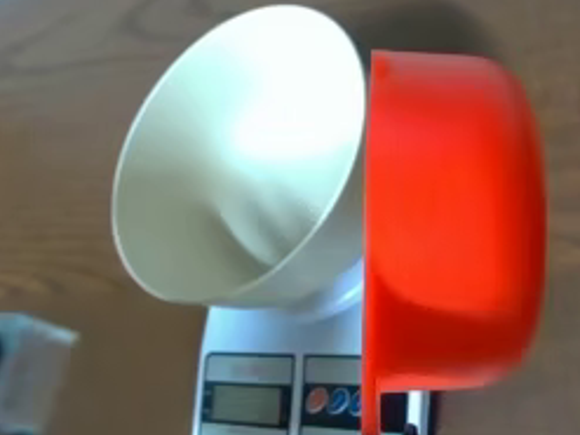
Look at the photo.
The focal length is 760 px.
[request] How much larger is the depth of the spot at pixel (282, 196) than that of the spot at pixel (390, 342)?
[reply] about 365 mm
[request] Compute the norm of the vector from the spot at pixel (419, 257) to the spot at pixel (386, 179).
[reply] about 10 mm
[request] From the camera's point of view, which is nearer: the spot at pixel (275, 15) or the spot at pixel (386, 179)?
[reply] the spot at pixel (386, 179)
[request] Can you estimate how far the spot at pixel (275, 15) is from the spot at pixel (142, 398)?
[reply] about 268 mm
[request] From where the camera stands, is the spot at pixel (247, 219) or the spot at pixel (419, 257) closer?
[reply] the spot at pixel (419, 257)
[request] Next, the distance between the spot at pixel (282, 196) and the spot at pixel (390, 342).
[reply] about 366 mm
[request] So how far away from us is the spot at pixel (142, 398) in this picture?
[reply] about 518 mm
